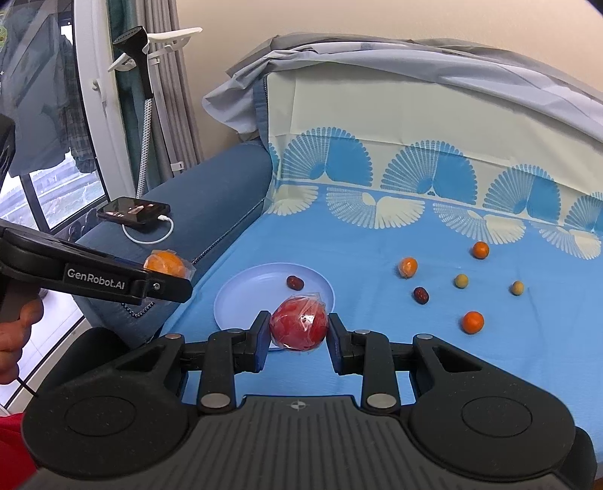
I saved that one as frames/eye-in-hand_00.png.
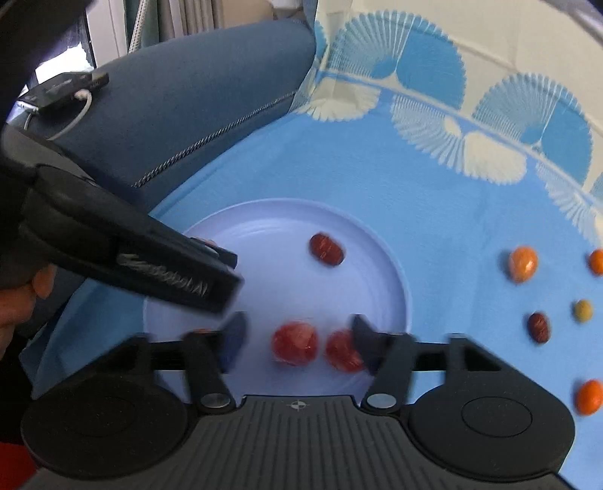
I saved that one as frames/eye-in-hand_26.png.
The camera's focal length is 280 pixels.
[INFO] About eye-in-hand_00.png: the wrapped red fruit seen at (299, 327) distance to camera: 5.0 inches
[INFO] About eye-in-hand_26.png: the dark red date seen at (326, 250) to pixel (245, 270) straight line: 2.8 inches
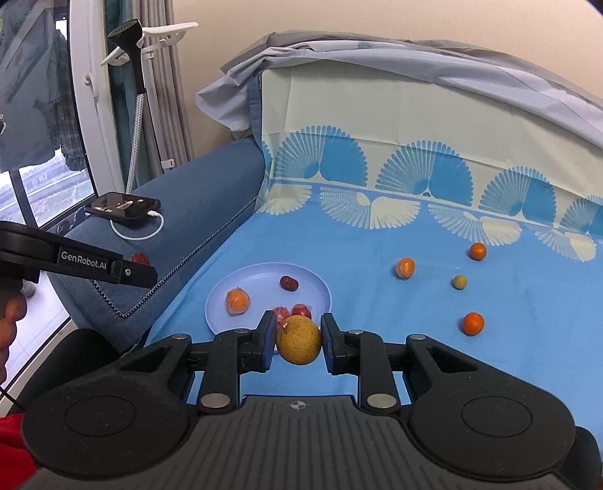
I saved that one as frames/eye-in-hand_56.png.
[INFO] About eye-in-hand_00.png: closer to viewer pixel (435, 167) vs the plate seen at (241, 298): the plate seen at (241, 298)
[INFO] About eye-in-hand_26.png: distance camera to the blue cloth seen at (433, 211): 11.9 inches
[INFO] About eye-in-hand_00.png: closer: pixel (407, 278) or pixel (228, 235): pixel (407, 278)
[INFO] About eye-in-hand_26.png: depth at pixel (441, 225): 11.4 inches
